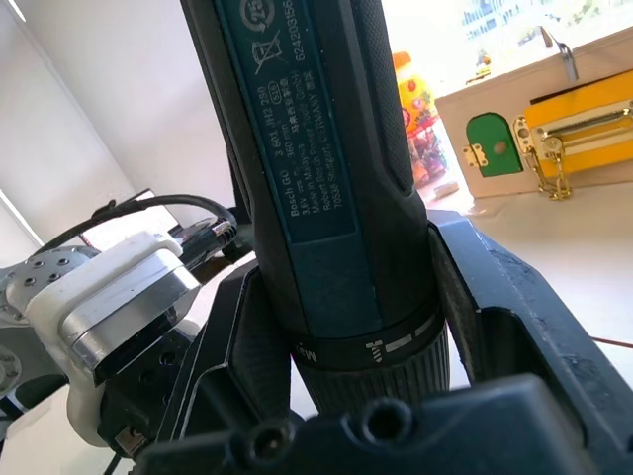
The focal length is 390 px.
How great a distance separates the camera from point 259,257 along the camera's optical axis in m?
0.08

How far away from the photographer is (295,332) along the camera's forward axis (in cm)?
7.9

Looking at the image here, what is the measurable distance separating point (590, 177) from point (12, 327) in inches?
17.75

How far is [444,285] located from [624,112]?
0.35m

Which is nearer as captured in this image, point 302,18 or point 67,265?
point 302,18

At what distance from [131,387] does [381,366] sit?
0.13m

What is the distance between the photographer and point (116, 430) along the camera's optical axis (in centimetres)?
17.1

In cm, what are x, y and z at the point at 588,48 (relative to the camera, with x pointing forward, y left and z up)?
(30.9, -22.0, 15.0)

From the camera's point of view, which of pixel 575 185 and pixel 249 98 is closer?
pixel 249 98

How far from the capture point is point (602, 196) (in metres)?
0.34

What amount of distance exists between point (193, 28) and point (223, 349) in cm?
5.4

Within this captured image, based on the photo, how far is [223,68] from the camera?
0.06 metres

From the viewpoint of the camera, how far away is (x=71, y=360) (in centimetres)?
12.6

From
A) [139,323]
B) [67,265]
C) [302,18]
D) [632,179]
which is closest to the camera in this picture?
[302,18]

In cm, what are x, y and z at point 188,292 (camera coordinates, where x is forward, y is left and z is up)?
(13.8, 4.6, -2.1)

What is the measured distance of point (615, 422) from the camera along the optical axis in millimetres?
45

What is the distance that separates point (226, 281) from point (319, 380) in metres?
0.03

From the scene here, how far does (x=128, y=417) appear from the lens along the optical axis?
16.5 centimetres

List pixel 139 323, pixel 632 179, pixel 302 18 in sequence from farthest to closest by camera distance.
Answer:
pixel 632 179
pixel 139 323
pixel 302 18

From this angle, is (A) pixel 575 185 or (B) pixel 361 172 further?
(A) pixel 575 185

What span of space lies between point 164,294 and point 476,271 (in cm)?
10.3

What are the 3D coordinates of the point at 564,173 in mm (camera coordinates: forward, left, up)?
(365, -236, 58)

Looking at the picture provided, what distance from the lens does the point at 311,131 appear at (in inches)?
2.51
